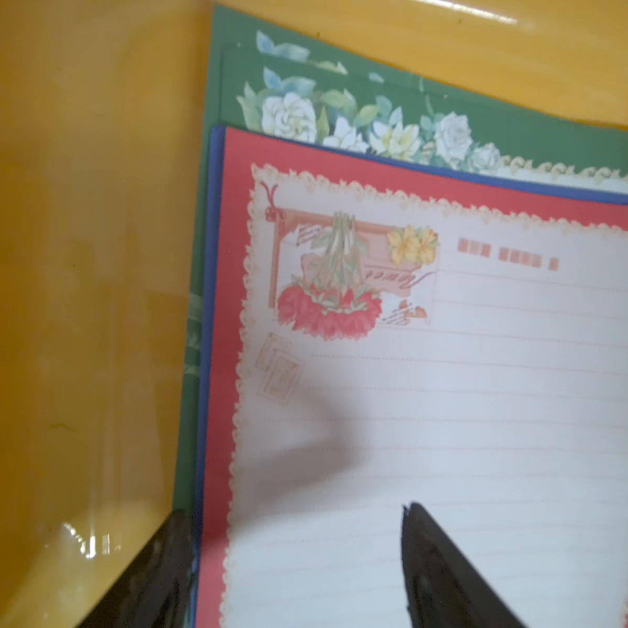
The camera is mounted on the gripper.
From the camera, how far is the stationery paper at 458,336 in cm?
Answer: 10.9 cm
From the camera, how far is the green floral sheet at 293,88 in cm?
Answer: 9.1 cm
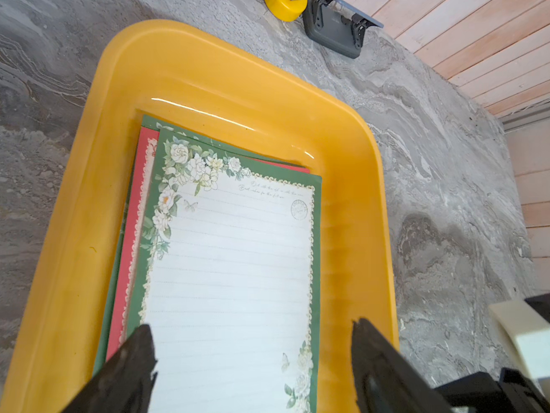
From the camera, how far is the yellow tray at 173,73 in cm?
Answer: 21.9 cm
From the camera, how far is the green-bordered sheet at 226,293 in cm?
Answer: 22.3 cm
